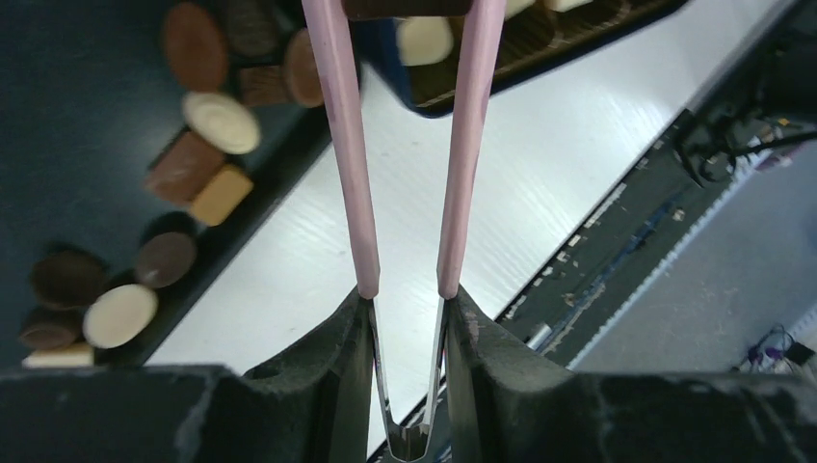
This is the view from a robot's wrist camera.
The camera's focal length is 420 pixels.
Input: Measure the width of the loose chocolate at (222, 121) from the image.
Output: approx. 2.4 cm
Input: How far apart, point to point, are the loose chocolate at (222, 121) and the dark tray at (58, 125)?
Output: approx. 7.2 cm
